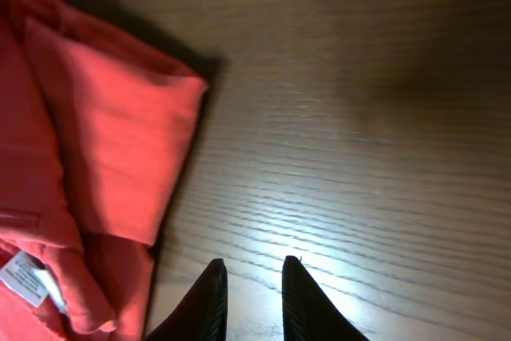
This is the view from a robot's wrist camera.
For the fingers to line up with the small white label at pixel [16, 275], the hand should shift 148 mm left.
Along the gripper's pointing direction, the small white label at pixel [16, 275] lies ahead of the fingertips by 72 mm.
